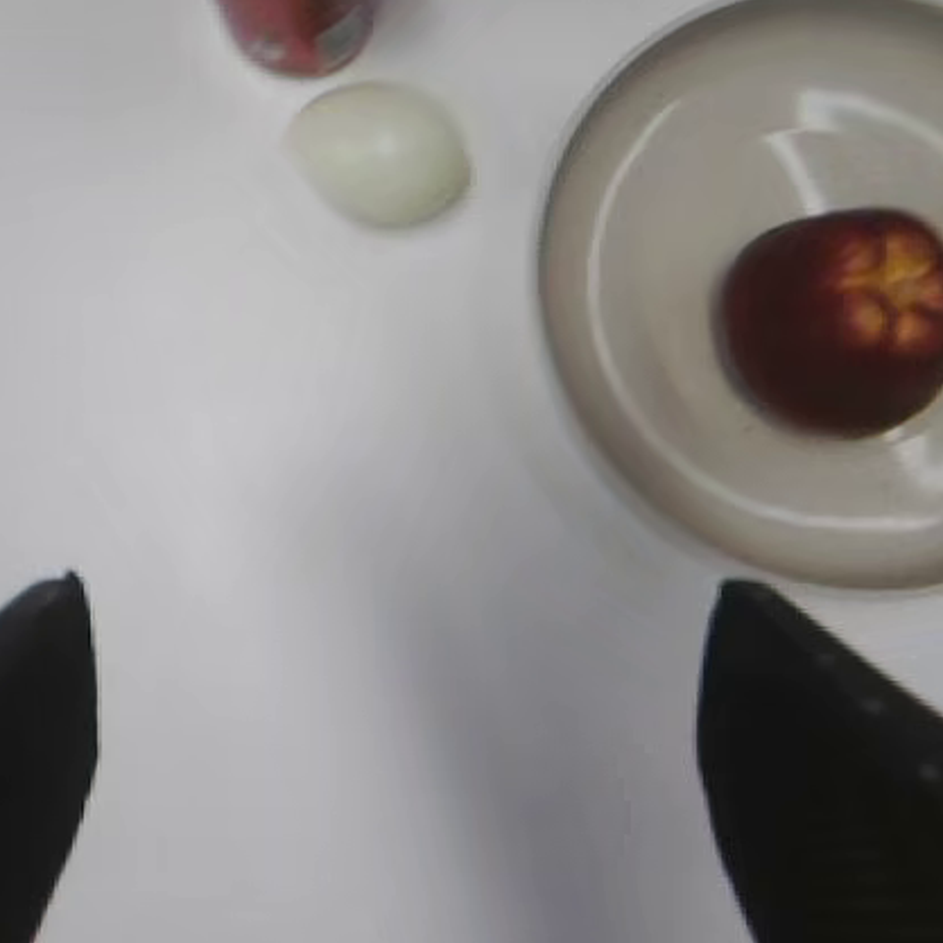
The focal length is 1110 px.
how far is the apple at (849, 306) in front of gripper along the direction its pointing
about 0.220 m

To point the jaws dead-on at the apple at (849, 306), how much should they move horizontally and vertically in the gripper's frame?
right by 0.139 m and down by 0.031 m

